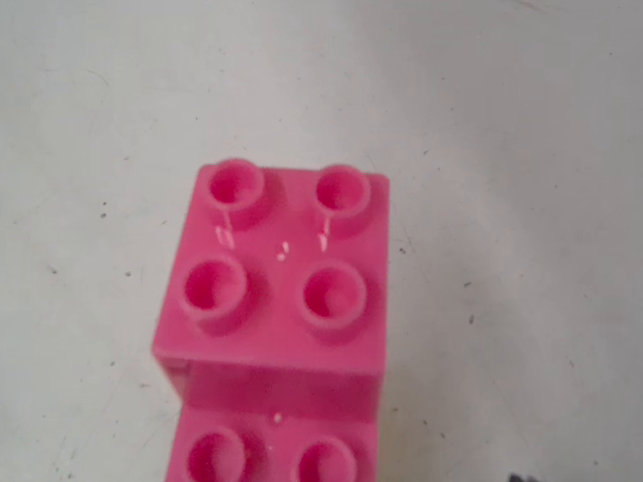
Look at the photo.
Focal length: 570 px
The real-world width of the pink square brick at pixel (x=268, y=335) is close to 30 millimeters.
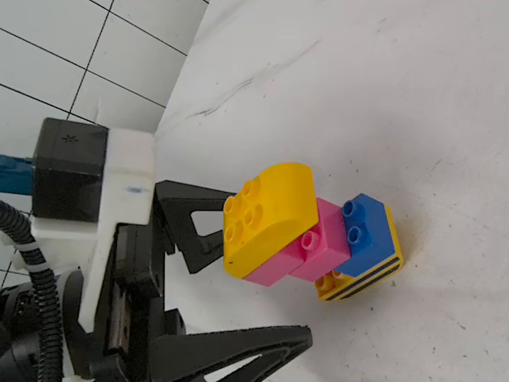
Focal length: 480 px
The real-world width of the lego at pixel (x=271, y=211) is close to 36 millimeters.
